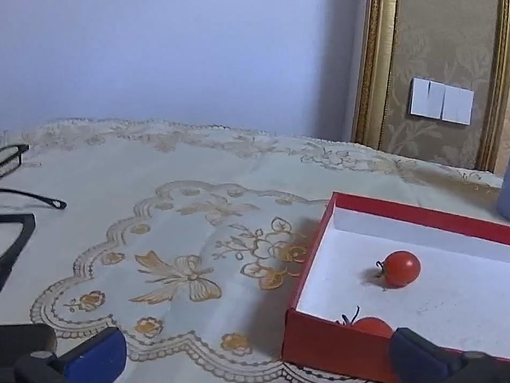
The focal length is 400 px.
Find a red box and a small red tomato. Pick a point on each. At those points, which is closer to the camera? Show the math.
Red box: pixel (483, 270), depth ≈ 30.2 cm
Small red tomato: pixel (400, 268), depth ≈ 26.5 cm
Compare the depths: 26.5 < 30.2
Answer: small red tomato
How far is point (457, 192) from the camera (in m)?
0.502
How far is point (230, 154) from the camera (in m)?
0.549
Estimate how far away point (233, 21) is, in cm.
86.8
